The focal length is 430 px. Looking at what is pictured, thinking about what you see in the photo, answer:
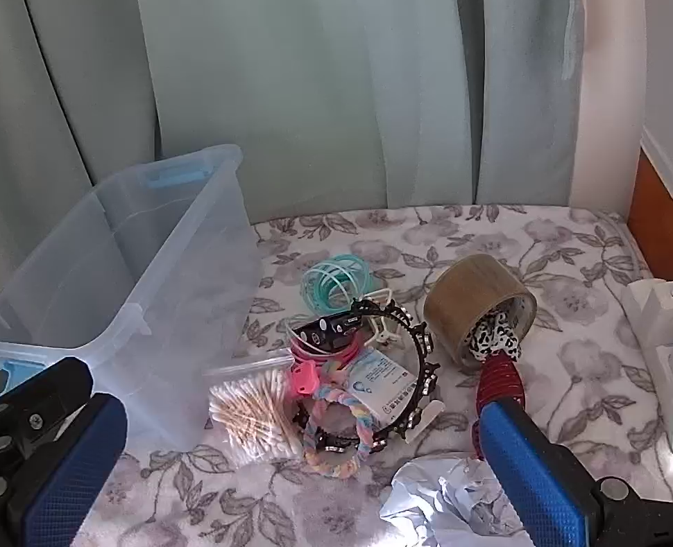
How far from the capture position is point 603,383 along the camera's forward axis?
0.998 feet

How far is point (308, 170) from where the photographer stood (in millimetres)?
521

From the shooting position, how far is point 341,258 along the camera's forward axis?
1.363 ft

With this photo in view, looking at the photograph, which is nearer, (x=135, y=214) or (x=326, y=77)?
(x=326, y=77)

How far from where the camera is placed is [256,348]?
16.88 inches

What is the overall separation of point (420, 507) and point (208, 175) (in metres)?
0.397

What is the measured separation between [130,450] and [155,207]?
0.981ft

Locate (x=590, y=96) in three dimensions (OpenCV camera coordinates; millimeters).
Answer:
(305, -206, 407)

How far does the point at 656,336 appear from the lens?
277mm

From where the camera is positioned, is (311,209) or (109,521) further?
(311,209)

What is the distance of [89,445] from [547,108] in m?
0.495

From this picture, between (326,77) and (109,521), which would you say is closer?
(109,521)

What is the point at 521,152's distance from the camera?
17.78 inches

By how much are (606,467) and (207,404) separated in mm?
344

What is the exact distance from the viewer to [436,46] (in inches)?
14.41

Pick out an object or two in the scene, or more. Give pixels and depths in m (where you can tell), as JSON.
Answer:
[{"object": "brown tape roll", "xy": [479, 310], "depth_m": 0.306}, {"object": "black studded headband", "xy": [427, 375], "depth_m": 0.310}, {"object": "white power strip", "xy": [669, 374]}, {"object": "pastel braided ring", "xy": [337, 435]}]

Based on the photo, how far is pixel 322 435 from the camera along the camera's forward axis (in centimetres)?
32.6

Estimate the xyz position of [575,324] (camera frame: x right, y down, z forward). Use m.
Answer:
(0.230, 0.048, 0.359)
